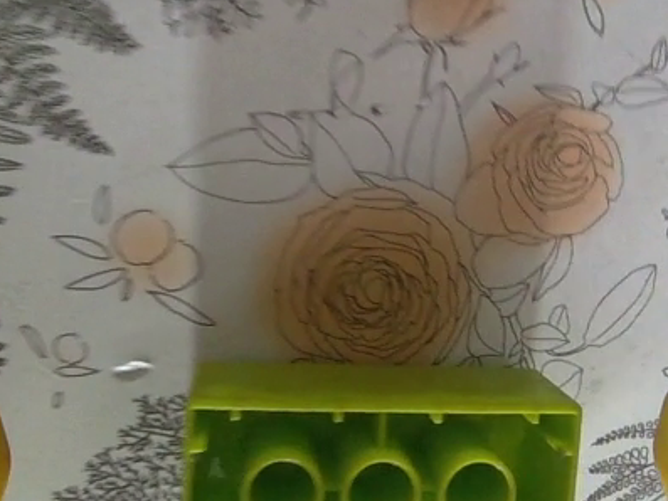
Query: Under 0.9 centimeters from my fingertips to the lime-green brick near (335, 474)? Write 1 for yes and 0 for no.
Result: 0
